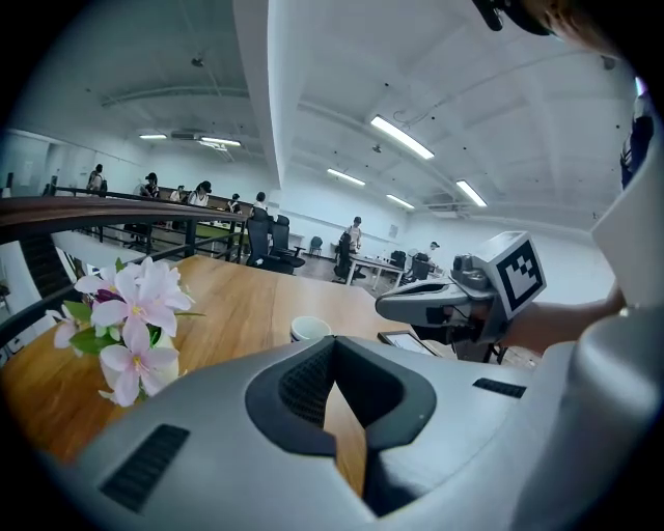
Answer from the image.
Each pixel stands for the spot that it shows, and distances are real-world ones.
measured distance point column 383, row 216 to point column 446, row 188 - 2.70 m.
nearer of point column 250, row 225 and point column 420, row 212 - Point column 250, row 225.
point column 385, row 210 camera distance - 6.10 m.
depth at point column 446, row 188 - 3.77 m.
